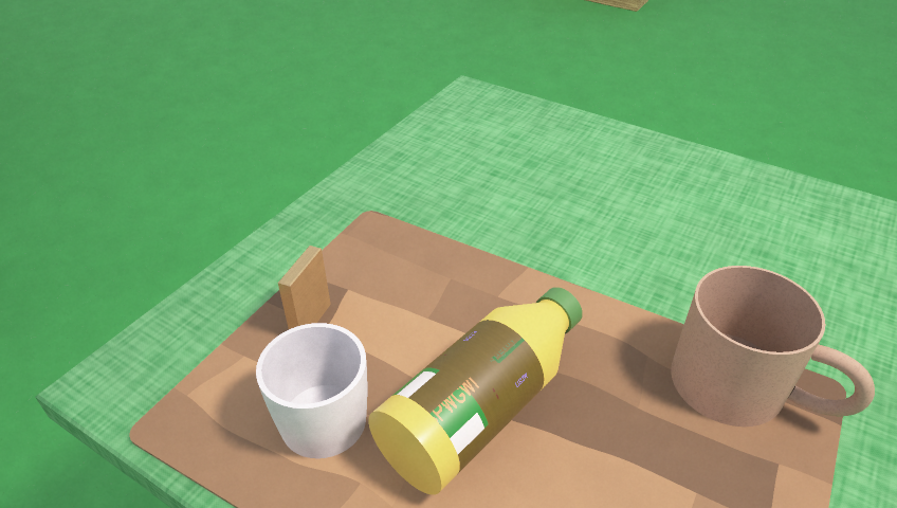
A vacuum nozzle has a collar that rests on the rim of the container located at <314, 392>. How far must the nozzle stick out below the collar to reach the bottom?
5cm
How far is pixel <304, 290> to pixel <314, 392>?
7cm
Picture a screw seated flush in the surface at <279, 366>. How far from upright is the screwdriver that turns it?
86°
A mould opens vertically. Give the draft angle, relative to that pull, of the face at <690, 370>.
1°
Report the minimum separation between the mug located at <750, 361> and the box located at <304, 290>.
25cm
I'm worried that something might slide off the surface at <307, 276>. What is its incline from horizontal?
90°
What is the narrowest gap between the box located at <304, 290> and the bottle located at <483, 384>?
10cm
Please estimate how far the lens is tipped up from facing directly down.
49°
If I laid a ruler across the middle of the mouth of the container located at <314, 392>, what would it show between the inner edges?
6cm
